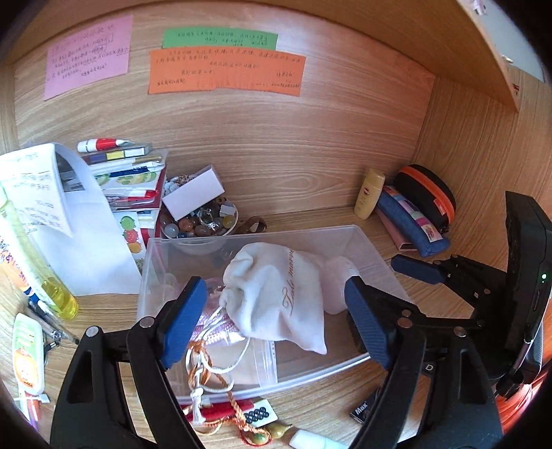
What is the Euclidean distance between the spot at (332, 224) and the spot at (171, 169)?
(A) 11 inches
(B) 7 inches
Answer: A
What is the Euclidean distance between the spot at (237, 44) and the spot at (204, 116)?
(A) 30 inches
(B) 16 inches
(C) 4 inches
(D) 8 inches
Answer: C
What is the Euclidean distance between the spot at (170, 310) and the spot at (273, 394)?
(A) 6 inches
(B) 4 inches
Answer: A
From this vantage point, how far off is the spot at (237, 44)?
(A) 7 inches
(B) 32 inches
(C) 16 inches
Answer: A
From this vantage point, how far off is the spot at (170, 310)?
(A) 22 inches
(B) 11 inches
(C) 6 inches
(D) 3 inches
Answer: D
